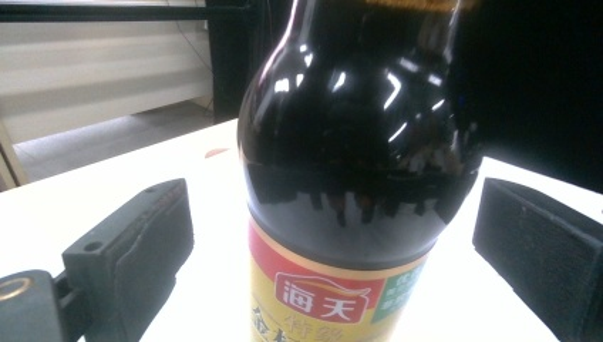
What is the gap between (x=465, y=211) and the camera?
12.71 inches

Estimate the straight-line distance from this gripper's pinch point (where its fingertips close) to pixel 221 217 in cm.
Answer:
18.4

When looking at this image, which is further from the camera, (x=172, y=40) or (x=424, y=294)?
(x=172, y=40)

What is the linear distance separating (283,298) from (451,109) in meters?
0.066

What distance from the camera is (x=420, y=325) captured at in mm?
208

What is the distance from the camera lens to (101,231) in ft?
0.201

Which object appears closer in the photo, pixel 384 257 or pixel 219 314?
pixel 384 257

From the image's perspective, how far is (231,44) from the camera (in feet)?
4.344

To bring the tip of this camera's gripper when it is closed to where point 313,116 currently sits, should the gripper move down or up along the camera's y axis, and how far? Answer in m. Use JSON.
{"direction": "up", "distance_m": 0.018}

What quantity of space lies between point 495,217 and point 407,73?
0.187 ft

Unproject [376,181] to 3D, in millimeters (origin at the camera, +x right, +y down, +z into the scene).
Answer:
(14, 2, 60)

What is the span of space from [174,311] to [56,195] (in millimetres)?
204

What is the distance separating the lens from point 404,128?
0.059 meters

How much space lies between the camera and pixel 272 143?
65 mm

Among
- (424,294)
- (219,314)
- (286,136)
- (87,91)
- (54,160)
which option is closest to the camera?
(286,136)

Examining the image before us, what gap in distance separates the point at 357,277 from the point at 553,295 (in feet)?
0.146

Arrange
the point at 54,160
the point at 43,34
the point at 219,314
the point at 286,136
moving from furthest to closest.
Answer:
1. the point at 54,160
2. the point at 43,34
3. the point at 219,314
4. the point at 286,136

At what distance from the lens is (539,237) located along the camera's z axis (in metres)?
0.074

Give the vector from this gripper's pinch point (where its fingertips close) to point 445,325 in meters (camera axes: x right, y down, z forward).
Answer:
(0.089, 0.098, 0.096)

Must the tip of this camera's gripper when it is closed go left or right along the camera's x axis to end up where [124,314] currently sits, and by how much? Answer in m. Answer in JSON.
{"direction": "left", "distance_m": 0.044}

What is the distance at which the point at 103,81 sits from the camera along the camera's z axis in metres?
1.255

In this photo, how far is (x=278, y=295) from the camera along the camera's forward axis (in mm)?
90

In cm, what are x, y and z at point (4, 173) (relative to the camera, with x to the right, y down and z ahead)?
(-107.4, 0.6, 111.0)

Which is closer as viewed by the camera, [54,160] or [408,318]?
[408,318]

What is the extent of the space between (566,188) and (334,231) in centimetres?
46.3

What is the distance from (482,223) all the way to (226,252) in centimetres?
19.2

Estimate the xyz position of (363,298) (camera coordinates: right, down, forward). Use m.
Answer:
(0.016, 0.033, 0.081)
